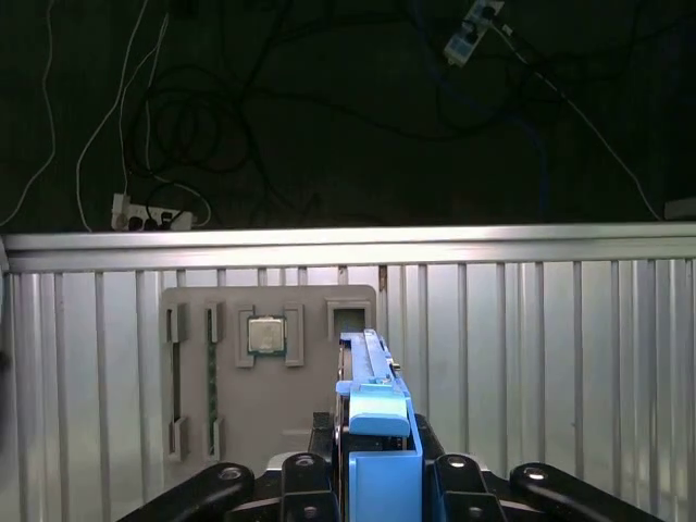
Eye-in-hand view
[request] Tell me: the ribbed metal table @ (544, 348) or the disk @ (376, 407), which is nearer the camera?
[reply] The disk.
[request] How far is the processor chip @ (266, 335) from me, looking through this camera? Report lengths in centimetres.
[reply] About 40.6 centimetres.
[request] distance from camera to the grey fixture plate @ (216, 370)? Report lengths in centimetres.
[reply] About 41.6 centimetres.
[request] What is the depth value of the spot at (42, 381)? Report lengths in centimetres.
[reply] About 41.9 centimetres.
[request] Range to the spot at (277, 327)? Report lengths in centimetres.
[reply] About 40.7 centimetres.
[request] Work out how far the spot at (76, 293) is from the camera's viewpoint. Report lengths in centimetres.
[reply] About 41.9 centimetres.
